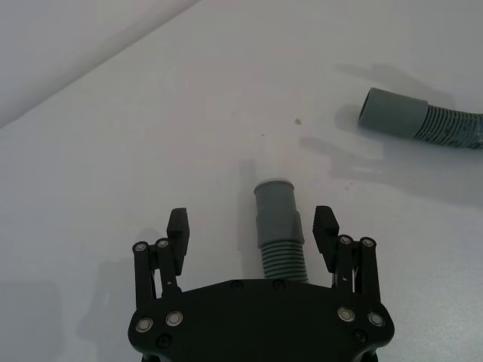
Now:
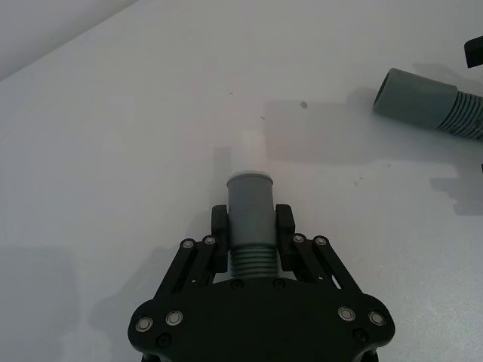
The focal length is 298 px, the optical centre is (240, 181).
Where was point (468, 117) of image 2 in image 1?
[438, 126]
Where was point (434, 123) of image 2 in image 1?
[411, 133]
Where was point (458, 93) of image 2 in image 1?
[429, 107]
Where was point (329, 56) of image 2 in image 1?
[317, 78]
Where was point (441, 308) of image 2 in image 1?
[426, 292]
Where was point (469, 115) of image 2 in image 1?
[440, 125]
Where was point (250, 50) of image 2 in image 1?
[247, 76]
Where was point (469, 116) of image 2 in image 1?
[440, 126]
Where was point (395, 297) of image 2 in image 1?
[387, 284]
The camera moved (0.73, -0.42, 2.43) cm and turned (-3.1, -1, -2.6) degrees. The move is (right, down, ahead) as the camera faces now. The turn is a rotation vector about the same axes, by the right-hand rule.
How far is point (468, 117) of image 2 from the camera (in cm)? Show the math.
Match in image 1: (438, 126)
Lens distortion: small
Corrected for the turn = (438, 126) rotated by (3.1, 1, 2.6) degrees = (451, 118)
Disparity in x = 451 - 468 = -17 px
Pixels from centre = 451 - 240 = 211 px
Depth = (focal length * move right - pixels from centre * move ahead) / disparity = (298 * 0.73 - 211 * 2.43) / (-17) = (217.54 - 512.73) / (-17) = -295.19 / (-17) = 17.4 cm
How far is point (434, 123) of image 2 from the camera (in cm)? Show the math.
Match in image 1: (411, 133)
Lens distortion: small
Corrected for the turn = (411, 133) rotated by (3.1, 1, 2.6) degrees = (422, 124)
Disparity in x = 422 - 434 = -12 px
Pixels from centre = 422 - 240 = 182 px
Depth = (focal length * move right - pixels from centre * move ahead) / disparity = (298 * 0.73 - 182 * 2.43) / (-12) = (217.54 - 442.26) / (-12) = -224.72 / (-12) = 18.7 cm
